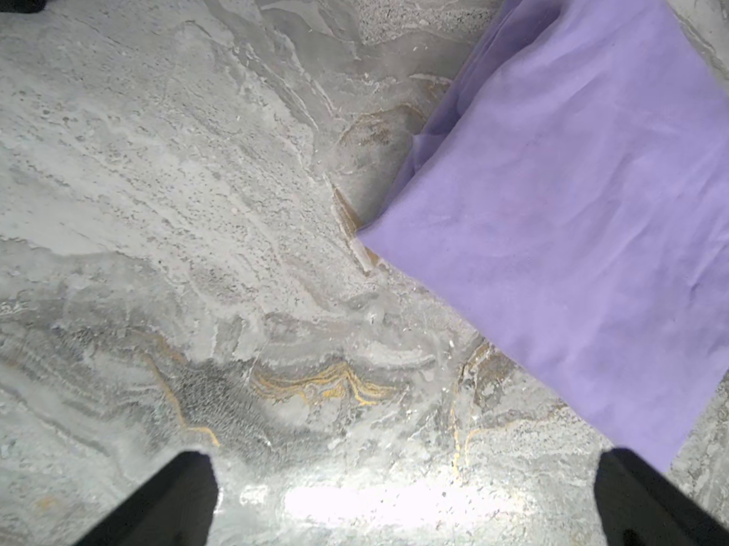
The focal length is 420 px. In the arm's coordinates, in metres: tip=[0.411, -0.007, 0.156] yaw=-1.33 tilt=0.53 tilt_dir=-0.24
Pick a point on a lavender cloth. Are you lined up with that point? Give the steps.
Lavender cloth: pixel (597, 211)
Where the gripper would land: (339, 335)
Error right in the image ≈ 0.147 m
Error up in the image ≈ 0.066 m
Image right, in the arm's axes = (cos(yaw), sin(yaw)) = (cos(-1.33), sin(-1.33)) = (0.238, -0.971)
Image up, in the arm's axes = (-sin(yaw), cos(yaw)) = (0.971, 0.238)
Move = error right * image right + error up * image up = 0.147 * (0.238, -0.971) + 0.066 * (0.971, 0.238) = (0.099, -0.127) m
Goal = tip + move = (0.411, -0.007) + (0.099, -0.127) = (0.510, -0.134) m
Length of the move = sqrt(0.099^2 + (-0.127)^2) = 0.161 m
Lined up (within 0.02 m)? 0.161 >= 0.02, so no
